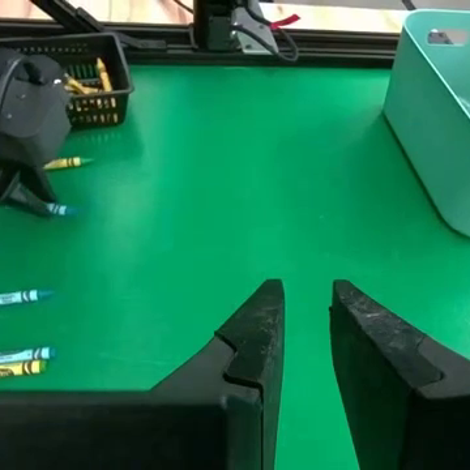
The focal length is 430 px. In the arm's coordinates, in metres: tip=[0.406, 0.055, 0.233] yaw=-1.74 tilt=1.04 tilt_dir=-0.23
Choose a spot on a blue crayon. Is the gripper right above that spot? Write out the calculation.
Blue crayon: at (60, 209)
Spot straight below the gripper: below the image
Error right in the image ≈ -0.185 m
Error up in the image ≈ 0.209 m
Image right, in the arm's axes = (cos(yaw), sin(yaw)) = (cos(-1.74), sin(-1.74)) = (-0.168, -0.986)
Image up, in the arm's axes = (-sin(yaw), cos(yaw)) = (0.986, -0.168)
Move = error right × image right + error up × image up = -0.185 × (-0.168, -0.986) + 0.209 × (0.986, -0.168) = (0.237, 0.147) m
Target = tip + move = (0.406, 0.055) + (0.237, 0.147) = (0.643, 0.202) m
Distance to move = √(0.237² + 0.147²) = 0.279 m
Lined up (within 0.02 m)? 0.279 ≥ 0.02, so no
